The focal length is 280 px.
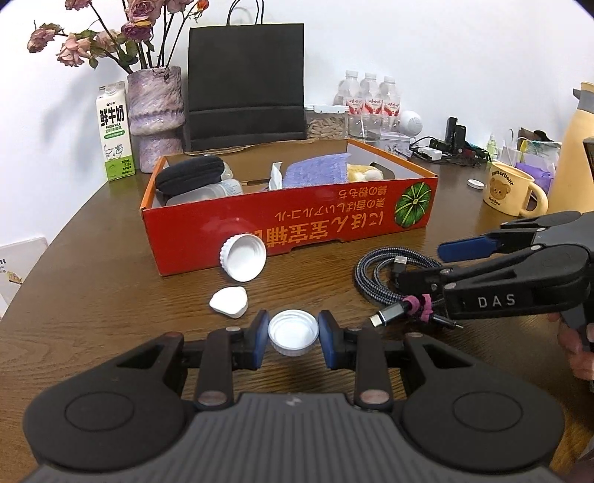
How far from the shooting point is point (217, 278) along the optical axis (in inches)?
9.61

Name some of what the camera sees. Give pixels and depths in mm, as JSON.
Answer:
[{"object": "small white flip lid", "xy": [229, 302], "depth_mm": 202}, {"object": "small white bottle cap", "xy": [293, 331], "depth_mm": 142}, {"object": "small white disc", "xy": [476, 183], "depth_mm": 512}, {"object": "yellow bear mug", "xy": [511, 190], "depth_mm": 370}, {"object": "larger white cap", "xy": [244, 257], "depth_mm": 240}, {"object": "red cardboard box", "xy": [290, 219], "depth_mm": 256}]

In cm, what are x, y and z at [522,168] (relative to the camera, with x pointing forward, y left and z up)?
(50.1, -57.5, 20.2)

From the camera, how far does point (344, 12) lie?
0.536m

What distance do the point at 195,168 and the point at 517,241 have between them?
29.4 centimetres

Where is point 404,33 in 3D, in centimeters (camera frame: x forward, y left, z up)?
(59.1, -32.5, 63.7)

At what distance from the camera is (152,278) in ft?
0.798

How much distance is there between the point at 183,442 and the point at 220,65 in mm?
619

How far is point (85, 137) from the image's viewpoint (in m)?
0.540

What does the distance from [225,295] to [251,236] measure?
2.28 inches

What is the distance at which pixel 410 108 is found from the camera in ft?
2.390

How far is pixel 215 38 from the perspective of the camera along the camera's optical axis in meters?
0.441

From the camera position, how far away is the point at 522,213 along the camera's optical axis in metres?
0.374

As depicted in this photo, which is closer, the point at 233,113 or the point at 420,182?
the point at 420,182

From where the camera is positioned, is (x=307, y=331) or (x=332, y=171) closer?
(x=307, y=331)

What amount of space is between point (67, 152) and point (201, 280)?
2.241ft

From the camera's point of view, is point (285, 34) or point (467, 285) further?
point (285, 34)

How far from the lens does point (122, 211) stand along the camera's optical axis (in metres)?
0.380
